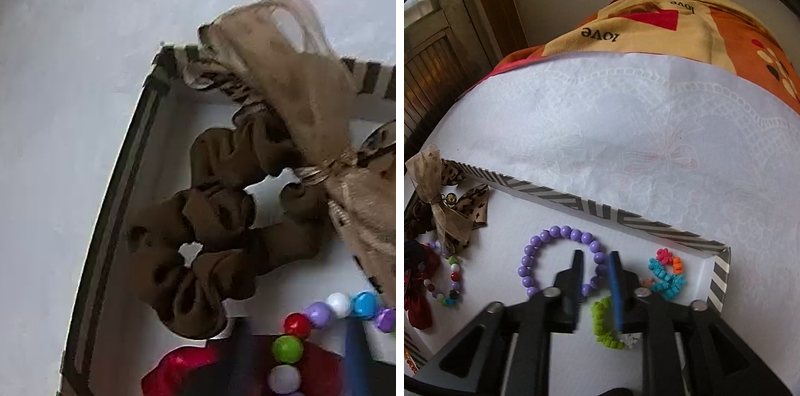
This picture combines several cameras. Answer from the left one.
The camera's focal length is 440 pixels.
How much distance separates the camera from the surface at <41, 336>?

About 15.9 centimeters.

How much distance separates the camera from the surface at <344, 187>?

About 13.0 centimeters.

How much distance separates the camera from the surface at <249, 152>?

About 13.4 centimeters.

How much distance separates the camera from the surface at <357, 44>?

About 19.3 centimeters.

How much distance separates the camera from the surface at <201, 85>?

About 17.4 centimeters.

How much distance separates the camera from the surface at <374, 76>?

About 15.6 centimeters.

